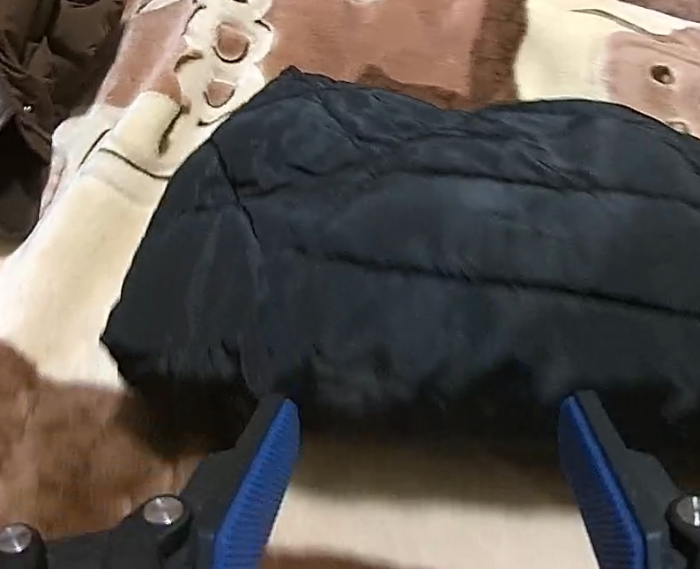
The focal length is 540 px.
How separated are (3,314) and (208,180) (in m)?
0.199

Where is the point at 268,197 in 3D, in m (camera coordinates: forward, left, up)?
(0.314, 0.048, 0.051)

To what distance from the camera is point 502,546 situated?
0.261 meters

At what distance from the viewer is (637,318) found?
0.238m

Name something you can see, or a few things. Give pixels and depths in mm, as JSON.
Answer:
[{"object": "black quilted jacket", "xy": [495, 265], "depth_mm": 257}]

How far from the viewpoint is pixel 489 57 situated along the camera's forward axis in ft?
1.824

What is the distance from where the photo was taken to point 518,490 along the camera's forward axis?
0.938 ft

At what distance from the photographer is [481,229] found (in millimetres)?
270

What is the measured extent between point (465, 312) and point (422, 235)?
49 mm

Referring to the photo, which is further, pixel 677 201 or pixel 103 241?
pixel 103 241

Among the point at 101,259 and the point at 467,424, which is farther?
the point at 101,259

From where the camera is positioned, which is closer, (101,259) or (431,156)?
(431,156)

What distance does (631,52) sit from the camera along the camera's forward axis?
556 mm

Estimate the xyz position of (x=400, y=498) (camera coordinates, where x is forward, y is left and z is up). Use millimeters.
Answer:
(284, -25, -119)

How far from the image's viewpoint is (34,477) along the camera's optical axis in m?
0.275

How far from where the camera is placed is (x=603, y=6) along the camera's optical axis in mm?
815

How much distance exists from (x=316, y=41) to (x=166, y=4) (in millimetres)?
193

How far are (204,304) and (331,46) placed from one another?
14.78 inches
